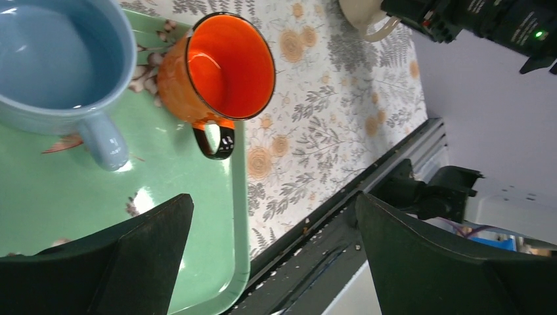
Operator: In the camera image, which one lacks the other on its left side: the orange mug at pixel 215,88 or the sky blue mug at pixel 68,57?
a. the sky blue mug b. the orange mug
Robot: a.
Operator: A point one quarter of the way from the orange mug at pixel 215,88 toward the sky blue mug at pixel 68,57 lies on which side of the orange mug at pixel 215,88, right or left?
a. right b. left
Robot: b.
